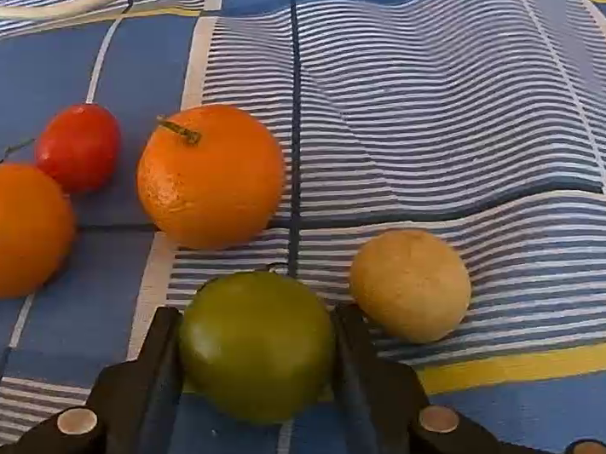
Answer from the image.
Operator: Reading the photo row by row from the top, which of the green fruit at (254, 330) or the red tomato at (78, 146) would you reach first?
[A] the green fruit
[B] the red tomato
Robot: [B]
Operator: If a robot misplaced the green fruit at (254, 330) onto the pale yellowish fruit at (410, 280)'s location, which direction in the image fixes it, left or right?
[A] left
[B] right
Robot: [A]
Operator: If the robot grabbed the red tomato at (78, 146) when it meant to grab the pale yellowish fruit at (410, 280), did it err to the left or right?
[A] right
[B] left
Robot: [B]
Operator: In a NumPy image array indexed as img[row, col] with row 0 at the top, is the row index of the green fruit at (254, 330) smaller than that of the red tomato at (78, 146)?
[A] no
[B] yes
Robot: [A]
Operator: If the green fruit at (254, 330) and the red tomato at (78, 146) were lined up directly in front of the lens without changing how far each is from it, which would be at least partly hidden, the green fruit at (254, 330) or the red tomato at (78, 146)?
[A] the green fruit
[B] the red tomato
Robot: [B]
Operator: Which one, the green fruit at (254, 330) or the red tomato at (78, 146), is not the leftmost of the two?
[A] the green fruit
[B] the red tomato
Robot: [A]
